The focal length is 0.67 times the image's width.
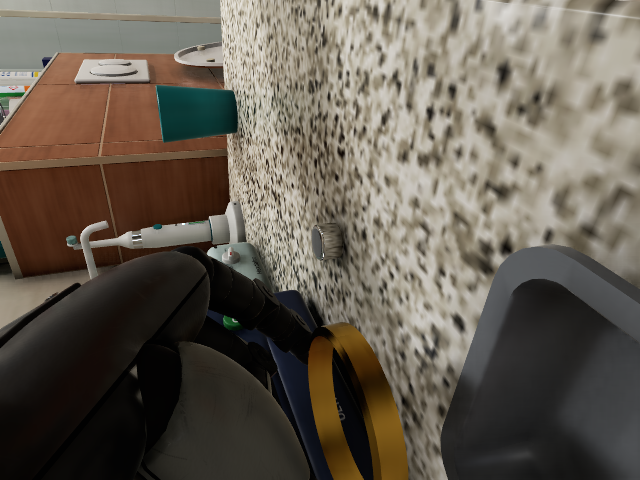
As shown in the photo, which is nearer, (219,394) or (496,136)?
(219,394)

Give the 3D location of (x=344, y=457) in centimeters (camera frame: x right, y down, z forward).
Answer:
(0.9, 8.2, 16.2)

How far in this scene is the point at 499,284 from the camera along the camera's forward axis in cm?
10.5

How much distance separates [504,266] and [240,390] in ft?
0.219

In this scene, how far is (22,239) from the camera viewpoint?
0.705m

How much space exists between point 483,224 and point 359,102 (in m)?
0.109

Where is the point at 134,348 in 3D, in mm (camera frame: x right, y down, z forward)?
(-31, 18, 71)

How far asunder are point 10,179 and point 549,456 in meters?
0.767

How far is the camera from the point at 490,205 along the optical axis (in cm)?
14.7

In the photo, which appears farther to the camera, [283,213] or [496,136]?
[283,213]

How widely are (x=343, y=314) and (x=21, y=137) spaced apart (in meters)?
0.710

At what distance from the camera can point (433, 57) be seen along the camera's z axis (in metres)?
0.165

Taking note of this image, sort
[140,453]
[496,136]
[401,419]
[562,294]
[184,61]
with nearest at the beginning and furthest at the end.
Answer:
[140,453] → [562,294] → [496,136] → [401,419] → [184,61]

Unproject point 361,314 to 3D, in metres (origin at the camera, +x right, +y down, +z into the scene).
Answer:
(0.025, 0.046, 0.264)

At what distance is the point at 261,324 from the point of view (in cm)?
15.1

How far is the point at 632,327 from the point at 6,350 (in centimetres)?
10.0

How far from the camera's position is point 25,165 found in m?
0.650

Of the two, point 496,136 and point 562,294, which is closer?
point 562,294

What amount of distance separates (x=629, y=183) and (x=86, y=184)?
748 millimetres

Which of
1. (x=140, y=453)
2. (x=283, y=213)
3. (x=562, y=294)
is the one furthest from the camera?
(x=283, y=213)

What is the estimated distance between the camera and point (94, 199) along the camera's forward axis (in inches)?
28.03

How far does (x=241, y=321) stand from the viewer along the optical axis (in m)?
0.147

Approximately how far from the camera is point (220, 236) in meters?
0.633
